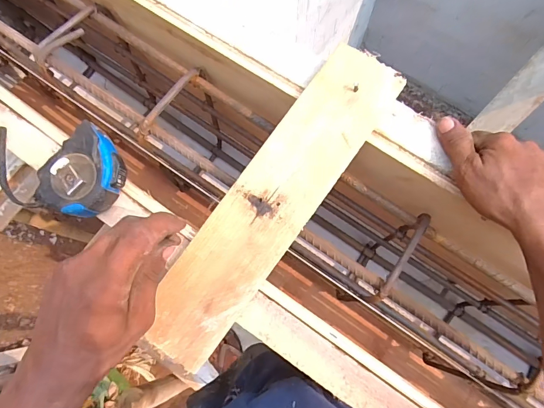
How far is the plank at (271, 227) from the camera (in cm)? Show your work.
Edges: (377, 60), (158, 354)
Physical size ~ 34.3 cm
Size in the image = sqrt((377 - 158)**2 + (354 - 60)**2) = 367 px
Focal length ~ 370 px
Depth = focal length * physical size / size in the image = 370 * 34.3 / 367 = 34.6 cm
